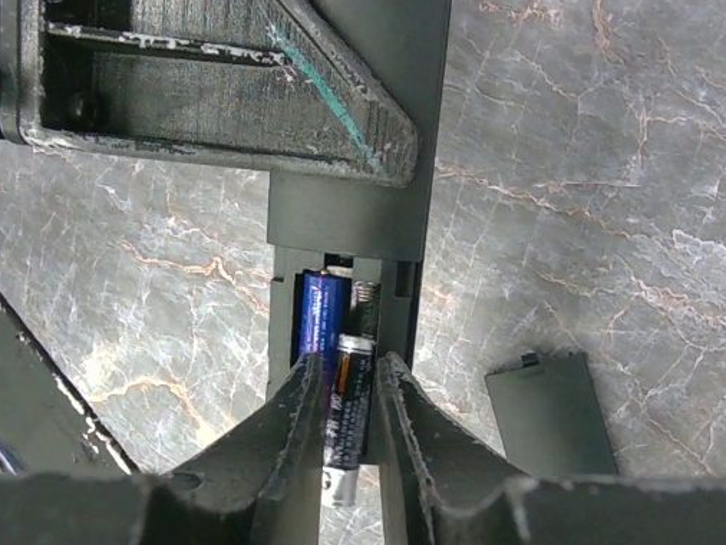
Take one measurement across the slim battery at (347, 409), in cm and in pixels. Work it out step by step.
Physical span ≈ 4.3 cm
Edge pixels: (334, 507), (358, 337)
Apparent span = √((358 − 334)² + (507 − 337)²) = 172 px
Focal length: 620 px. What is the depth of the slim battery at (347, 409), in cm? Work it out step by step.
Distance = focal length × physical span ÷ apparent span = 620 × 4.3 ÷ 172 = 15.5 cm
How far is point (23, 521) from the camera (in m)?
0.032
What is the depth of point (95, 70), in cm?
13.7
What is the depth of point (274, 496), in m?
0.066
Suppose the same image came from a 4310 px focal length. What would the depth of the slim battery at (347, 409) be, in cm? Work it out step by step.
Distance = focal length × physical span ÷ apparent span = 4310 × 4.3 ÷ 172 = 107.8 cm
